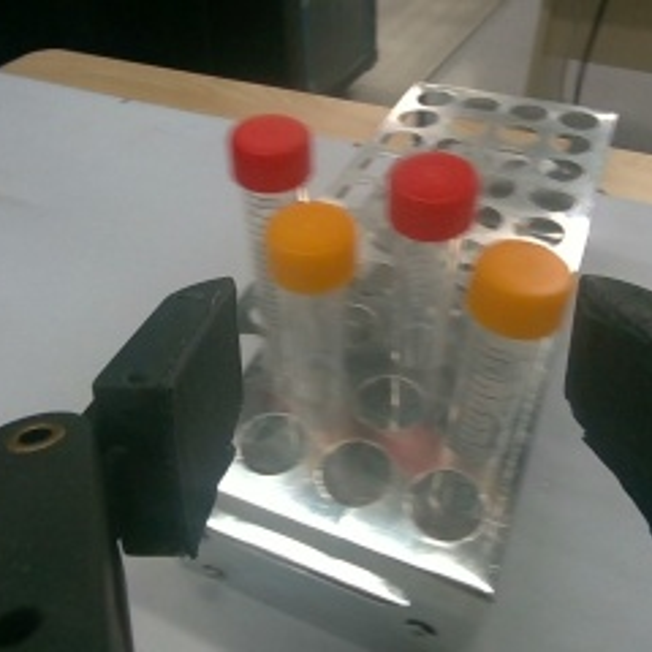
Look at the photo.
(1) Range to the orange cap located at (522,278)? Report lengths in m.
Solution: around 0.116 m
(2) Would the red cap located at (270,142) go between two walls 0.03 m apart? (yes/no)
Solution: yes
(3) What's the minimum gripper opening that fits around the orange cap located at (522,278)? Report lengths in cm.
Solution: around 1.8 cm
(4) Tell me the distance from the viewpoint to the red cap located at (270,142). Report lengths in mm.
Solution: around 143 mm
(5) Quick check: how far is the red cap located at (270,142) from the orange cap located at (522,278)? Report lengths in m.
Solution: around 0.070 m
